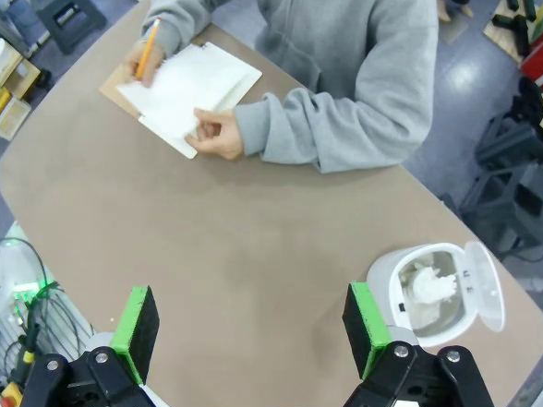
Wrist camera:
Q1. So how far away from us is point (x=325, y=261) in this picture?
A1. 53.8 cm

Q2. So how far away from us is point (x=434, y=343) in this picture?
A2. 38.2 cm

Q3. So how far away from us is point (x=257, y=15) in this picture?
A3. 163.1 cm

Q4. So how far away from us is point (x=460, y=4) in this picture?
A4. 158.3 cm

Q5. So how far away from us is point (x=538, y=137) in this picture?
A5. 104.3 cm

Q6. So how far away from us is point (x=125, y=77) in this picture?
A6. 61.6 cm

